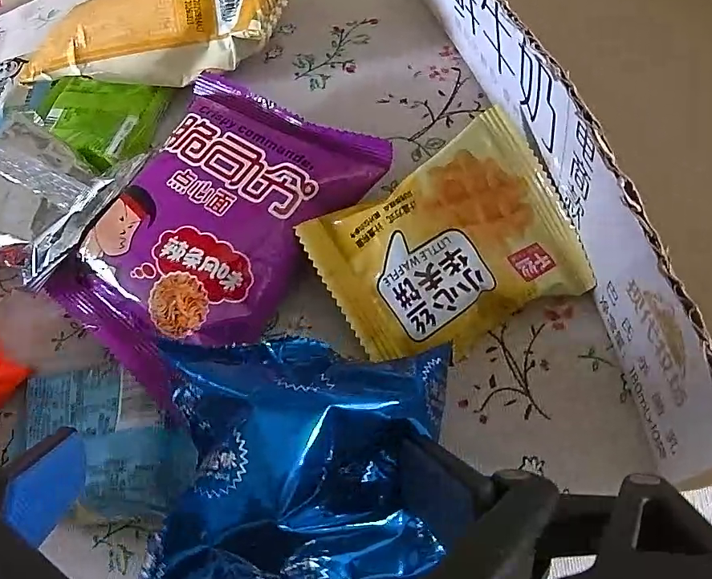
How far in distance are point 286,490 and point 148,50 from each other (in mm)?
202

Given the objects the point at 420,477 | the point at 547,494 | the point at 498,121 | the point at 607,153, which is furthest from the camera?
the point at 498,121

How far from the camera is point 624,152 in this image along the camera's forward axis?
211mm

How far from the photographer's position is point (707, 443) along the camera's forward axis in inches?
4.97

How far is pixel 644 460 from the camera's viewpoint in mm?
169

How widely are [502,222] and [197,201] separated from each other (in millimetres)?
102

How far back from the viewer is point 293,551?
0.117 m

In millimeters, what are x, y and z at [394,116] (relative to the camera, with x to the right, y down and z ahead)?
(17, -71, 240)

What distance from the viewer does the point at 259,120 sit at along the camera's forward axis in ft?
0.684

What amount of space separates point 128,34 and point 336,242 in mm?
137

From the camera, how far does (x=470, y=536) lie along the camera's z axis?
76mm

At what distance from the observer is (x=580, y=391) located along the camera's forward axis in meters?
0.181

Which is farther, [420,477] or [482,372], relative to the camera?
[482,372]

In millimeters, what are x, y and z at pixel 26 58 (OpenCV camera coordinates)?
(-189, -141, 296)

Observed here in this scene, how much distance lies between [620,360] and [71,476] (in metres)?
0.159

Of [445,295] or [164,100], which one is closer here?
[445,295]

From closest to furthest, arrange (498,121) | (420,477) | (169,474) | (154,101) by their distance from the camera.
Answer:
1. (420,477)
2. (169,474)
3. (498,121)
4. (154,101)

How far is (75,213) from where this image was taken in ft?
0.683

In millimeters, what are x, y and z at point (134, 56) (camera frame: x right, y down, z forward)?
(-94, -104, 237)

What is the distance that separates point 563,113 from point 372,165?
70mm

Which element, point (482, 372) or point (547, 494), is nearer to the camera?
point (547, 494)

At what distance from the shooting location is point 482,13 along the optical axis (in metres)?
0.190

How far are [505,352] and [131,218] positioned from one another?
135 mm
